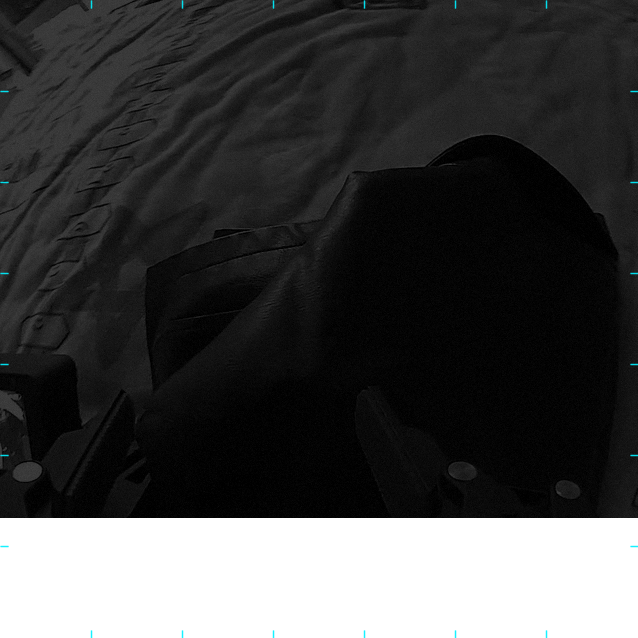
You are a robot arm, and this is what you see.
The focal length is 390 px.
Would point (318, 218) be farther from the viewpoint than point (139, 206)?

No.

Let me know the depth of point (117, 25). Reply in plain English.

Point (117, 25) has a depth from the camera of 24.9 inches.

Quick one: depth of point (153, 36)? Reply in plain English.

Point (153, 36) sits 20.8 inches from the camera.

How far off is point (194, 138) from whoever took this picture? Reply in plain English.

Measured from the camera, point (194, 138) is 13.3 inches away.

